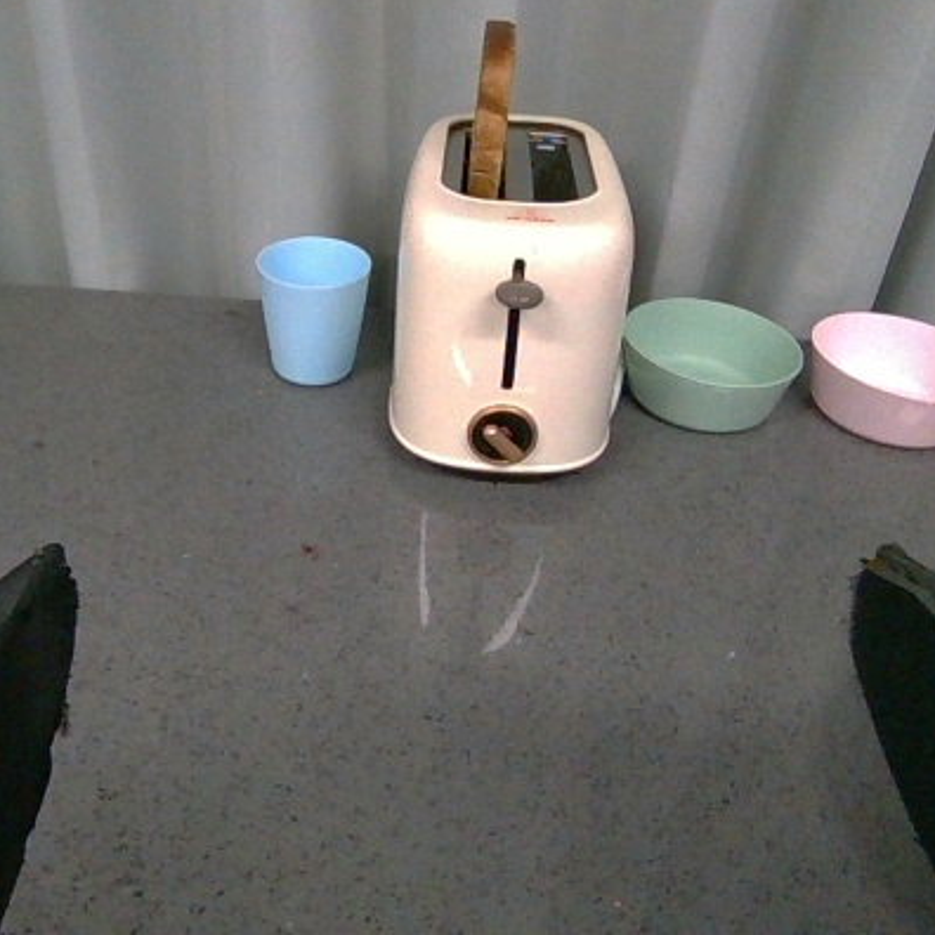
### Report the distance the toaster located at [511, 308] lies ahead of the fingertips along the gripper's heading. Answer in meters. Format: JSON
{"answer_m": 0.349}

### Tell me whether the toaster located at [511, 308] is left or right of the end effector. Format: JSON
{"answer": "right"}

